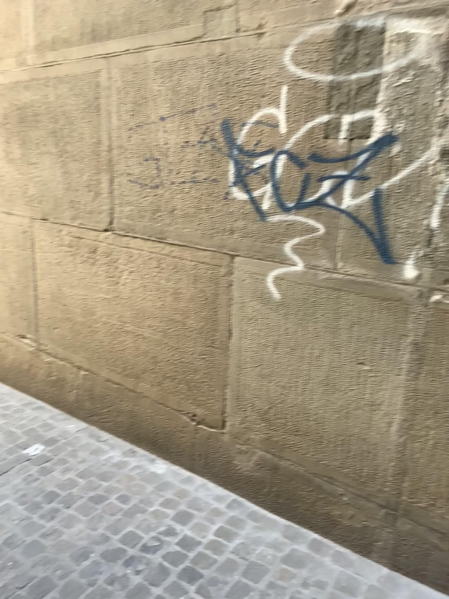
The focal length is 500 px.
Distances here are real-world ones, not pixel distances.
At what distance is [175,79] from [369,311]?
53.7 inches

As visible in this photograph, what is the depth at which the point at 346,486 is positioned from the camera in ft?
6.80

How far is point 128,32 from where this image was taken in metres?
2.42

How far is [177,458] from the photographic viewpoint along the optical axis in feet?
8.89

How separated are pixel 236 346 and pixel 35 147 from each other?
185cm

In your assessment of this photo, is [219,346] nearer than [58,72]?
Yes

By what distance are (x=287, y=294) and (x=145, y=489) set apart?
4.15 ft

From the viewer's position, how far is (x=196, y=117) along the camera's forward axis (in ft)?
7.36

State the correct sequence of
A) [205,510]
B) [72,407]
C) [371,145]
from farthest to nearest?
[72,407], [205,510], [371,145]

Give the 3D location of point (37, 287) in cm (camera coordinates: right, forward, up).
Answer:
(-127, 336, 7)

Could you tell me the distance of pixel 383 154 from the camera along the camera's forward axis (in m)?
1.74

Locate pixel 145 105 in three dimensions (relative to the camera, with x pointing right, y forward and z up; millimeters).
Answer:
(-393, 2430, 939)

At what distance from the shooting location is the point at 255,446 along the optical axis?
236cm

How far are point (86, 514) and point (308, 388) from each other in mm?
1219

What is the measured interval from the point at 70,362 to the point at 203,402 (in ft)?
3.83

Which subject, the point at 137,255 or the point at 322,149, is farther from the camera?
the point at 137,255

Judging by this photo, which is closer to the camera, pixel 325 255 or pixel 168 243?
pixel 325 255

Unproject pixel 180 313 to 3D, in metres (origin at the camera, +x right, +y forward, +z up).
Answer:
(-0.23, 2.52, -0.08)

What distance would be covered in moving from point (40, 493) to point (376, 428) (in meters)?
1.70

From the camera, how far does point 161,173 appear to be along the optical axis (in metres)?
2.44

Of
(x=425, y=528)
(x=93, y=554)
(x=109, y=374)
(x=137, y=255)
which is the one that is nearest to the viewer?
(x=425, y=528)

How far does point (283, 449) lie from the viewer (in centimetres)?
225

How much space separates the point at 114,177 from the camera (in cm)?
266
